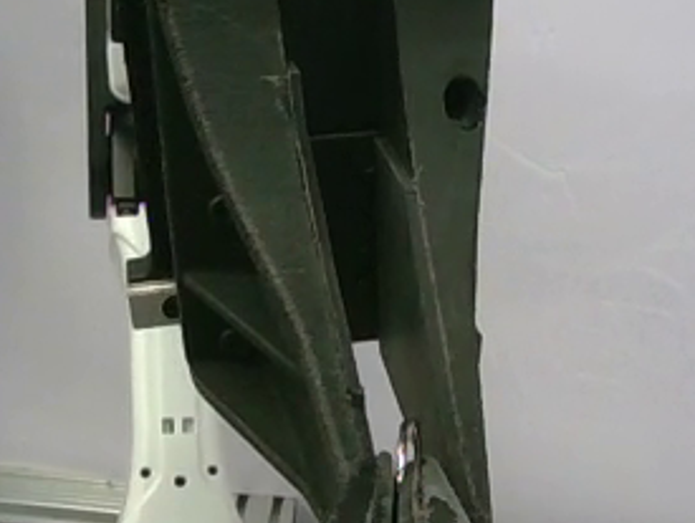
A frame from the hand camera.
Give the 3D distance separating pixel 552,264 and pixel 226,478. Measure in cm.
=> The segment joining pixel 552,264 and pixel 226,478 has a length of 36.5 cm.
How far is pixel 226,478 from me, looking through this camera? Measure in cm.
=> Along the camera's viewing axis, pixel 226,478 is 51.1 cm out.
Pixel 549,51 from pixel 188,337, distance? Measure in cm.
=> A string stretched from pixel 549,51 to pixel 188,337 would measure 57.9 cm.
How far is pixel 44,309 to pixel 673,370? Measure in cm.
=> Pixel 44,309 and pixel 673,370 sit about 51.1 cm from each other.
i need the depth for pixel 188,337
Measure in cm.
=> Pixel 188,337 appears at a camera distance of 20.8 cm.
